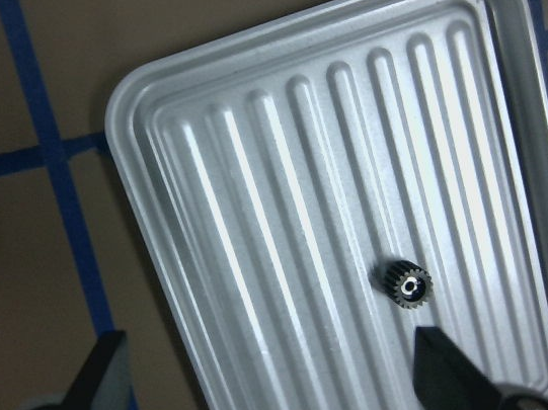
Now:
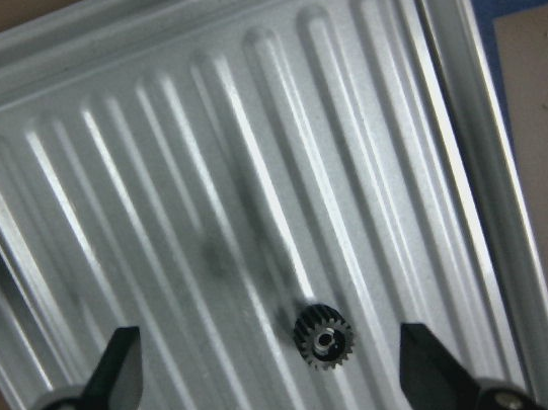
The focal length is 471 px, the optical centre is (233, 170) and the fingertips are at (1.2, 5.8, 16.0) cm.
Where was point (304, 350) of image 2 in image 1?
[395, 292]
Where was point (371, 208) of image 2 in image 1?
[449, 188]
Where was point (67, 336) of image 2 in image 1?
[215, 274]
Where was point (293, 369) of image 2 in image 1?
[380, 309]
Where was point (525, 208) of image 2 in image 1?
out of view
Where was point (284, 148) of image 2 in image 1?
[388, 138]
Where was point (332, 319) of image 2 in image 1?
[418, 269]
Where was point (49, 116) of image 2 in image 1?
[220, 106]
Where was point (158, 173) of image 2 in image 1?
[295, 153]
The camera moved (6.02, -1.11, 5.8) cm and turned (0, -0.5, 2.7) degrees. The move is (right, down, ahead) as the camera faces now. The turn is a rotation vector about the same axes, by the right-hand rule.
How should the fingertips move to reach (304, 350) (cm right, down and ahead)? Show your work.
In image 1: (395, 292)
Lens distortion: small
With the camera's turn undone = (395, 292) rotated by (0, 0.5, -2.7) degrees = (405, 284)
Shift in x = 405 - 304 = 101 px
Pixels from centre = 405 - 233 = 172 px
Depth = (focal length * move right - pixels from centre * move ahead) / shift = (471 * 6.02 - 172 * 5.8) / 101 = (2835.42 - 997.6) / 101 = 1837.82 / 101 = 18.2 cm
Right of the camera = (x - centre x) * depth / focal length = (304 - 233) * 18.2 / 471 = 2.7 cm
Down from the camera = (y - centre y) * depth / focal length = (350 - 170) * 18.2 / 471 = 7.0 cm
Offset = (right, down, depth) - fingertips = (2.7, 7.0, 18.2) - (1.2, 5.8, 16.0) = (1.5, 1.2, 2.2) cm
Is that point where the fingertips would close? no
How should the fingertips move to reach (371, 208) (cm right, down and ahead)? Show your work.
In image 1: (449, 188)
Lens distortion: small
With the camera's turn undone = (449, 188) rotated by (0, 0.5, -2.7) degrees = (455, 178)
Shift in x = 455 - 371 = 84 px
Pixels from centre = 455 - 233 = 222 px
Depth = (focal length * move right - pixels from centre * move ahead) / shift = (471 * 6.02 - 222 * 5.8) / 84 = (2835.42 - 1287.6) / 84 = 1547.82 / 84 = 18.4 cm
Right of the camera = (x - centre x) * depth / focal length = (371 - 233) * 18.4 / 471 = 5.4 cm
Down from the camera = (y - centre y) * depth / focal length = (208 - 170) * 18.4 / 471 = 1.5 cm
Offset = (right, down, depth) - fingertips = (5.4, 1.5, 18.4) - (1.2, 5.8, 16.0) = (4.2, -4.3, 2.4) cm
Is that point where the fingertips would close? no
